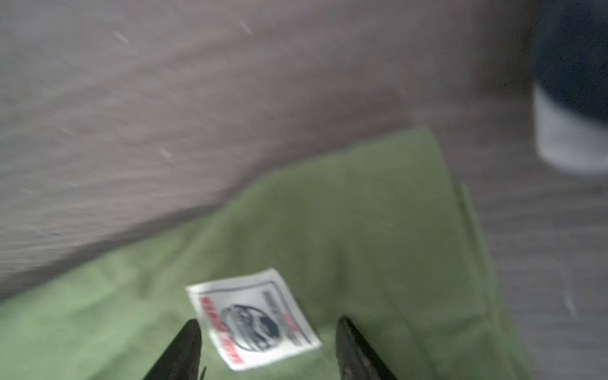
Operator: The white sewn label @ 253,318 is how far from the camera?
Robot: approx. 10.1 centimeters
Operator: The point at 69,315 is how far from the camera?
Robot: approx. 11.6 centimeters
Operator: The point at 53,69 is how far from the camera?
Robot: approx. 9.9 centimeters
